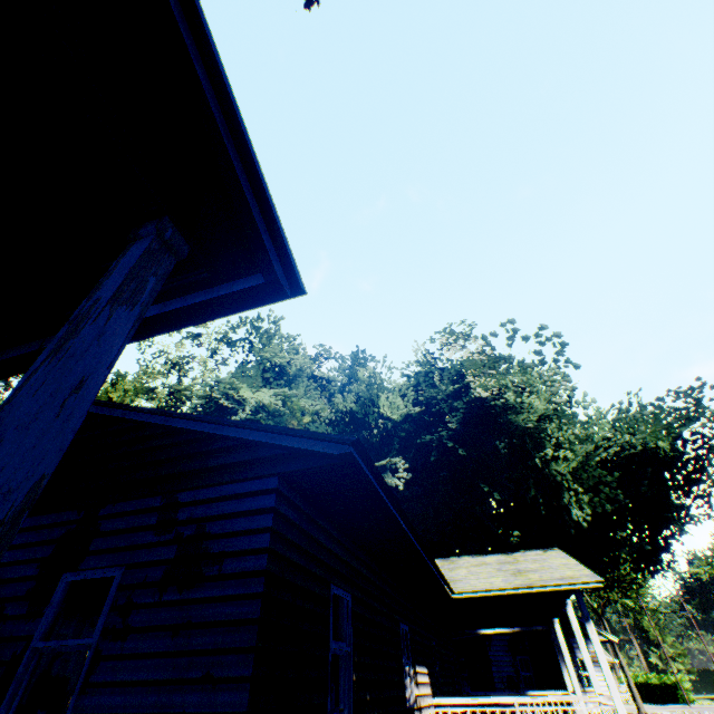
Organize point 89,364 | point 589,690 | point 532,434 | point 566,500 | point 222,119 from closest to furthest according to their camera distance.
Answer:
1. point 89,364
2. point 222,119
3. point 566,500
4. point 532,434
5. point 589,690

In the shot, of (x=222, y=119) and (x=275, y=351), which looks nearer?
(x=222, y=119)

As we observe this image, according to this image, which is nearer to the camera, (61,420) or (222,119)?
(61,420)

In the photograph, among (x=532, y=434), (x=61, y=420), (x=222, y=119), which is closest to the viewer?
(x=61, y=420)

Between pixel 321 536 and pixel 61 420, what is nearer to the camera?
pixel 61 420

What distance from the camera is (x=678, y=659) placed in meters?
75.6

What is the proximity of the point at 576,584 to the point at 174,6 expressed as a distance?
1418 centimetres

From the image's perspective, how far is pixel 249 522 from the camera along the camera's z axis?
4.56m

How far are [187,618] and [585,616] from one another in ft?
38.0

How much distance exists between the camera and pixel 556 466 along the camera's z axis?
17.4 m

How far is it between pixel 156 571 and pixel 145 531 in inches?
26.2

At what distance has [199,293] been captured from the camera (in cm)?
261

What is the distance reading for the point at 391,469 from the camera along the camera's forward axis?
22.5 meters

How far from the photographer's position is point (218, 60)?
2020 mm

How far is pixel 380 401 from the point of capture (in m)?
21.0

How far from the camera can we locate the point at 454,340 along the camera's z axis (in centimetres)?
2461

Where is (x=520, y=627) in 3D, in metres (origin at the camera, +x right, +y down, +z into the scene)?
(8.51, 14.08, 18.58)

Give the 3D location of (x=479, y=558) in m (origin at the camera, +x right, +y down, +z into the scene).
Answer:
(5.40, 8.90, 15.77)

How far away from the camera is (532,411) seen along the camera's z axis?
17.6 m

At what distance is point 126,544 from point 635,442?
68.5 ft

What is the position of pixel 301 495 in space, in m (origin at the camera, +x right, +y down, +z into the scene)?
(-0.84, 2.12, 5.44)

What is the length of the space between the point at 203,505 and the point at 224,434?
1022 millimetres

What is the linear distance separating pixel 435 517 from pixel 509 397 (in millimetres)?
9573
